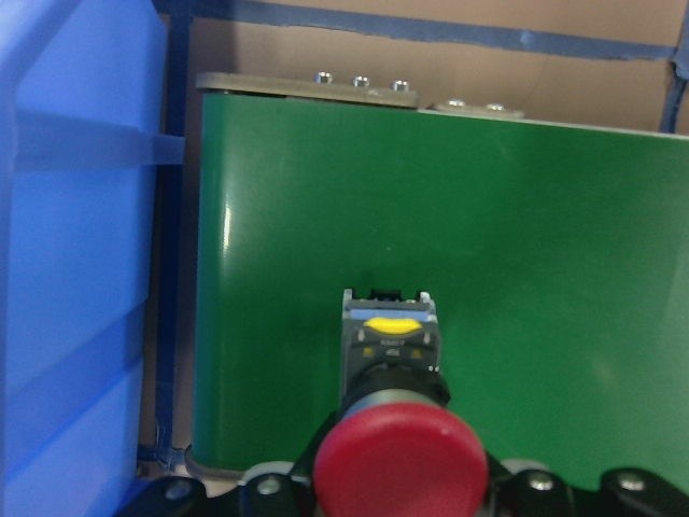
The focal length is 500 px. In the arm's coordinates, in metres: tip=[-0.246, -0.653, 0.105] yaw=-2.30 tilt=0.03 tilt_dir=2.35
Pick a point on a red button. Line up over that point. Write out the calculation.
Red button: pixel (405, 458)
Spot straight below the gripper: (379, 392)
Error right in the picture ~ 0.001 m
Error up in the picture ~ 0.021 m, after correcting for the viewing angle (in raw pixels, the point is below the landing spot)
Picture right, in the arm's axes = (cos(yaw), sin(yaw)) = (cos(-2.30), sin(-2.30)) = (-0.666, -0.746)
Picture up, in the arm's axes = (-sin(yaw), cos(yaw)) = (0.746, -0.666)
Move = error right * picture right + error up * picture up = 0.001 * (-0.666, -0.746) + 0.021 * (0.746, -0.666) = (0.015, -0.015) m
Target = tip + move = (-0.246, -0.653) + (0.015, -0.015) = (-0.231, -0.668) m
Distance to move = sqrt(0.015**2 + (-0.015)**2) = 0.021 m
Lined up already (within 0.02 m)? 0.021 >= 0.02, so no
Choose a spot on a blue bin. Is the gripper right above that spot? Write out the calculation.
Blue bin: pixel (82, 64)
Spot straight below the gripper: (379, 392)
Error right in the picture ~ -0.092 m
Error up in the picture ~ 0.119 m
Picture right, in the arm's axes = (cos(yaw), sin(yaw)) = (cos(-2.30), sin(-2.30)) = (-0.666, -0.746)
Picture up, in the arm's axes = (-sin(yaw), cos(yaw)) = (0.746, -0.666)
Move = error right * picture right + error up * picture up = -0.092 * (-0.666, -0.746) + 0.119 * (0.746, -0.666) = (0.150, -0.011) m
Target = tip + move = (-0.246, -0.653) + (0.150, -0.011) = (-0.096, -0.664) m
Distance to move = sqrt(0.150**2 + (-0.011)**2) = 0.150 m
Lined up (within 0.02 m)? 0.150 >= 0.02, so no
